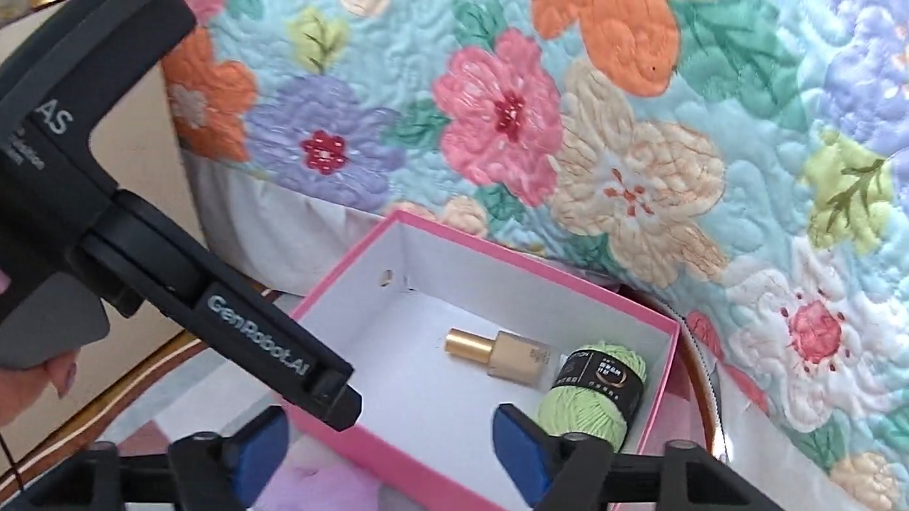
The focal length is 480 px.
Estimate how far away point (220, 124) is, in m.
0.468
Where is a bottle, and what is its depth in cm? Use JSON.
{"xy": [512, 357], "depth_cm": 43.7}
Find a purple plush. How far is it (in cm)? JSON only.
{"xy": [332, 500], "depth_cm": 35.4}
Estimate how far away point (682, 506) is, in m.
0.063
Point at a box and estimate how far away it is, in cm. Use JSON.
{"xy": [419, 278], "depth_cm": 52.1}
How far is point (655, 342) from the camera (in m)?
0.370
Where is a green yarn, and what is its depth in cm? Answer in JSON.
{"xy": [570, 407], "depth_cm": 35.4}
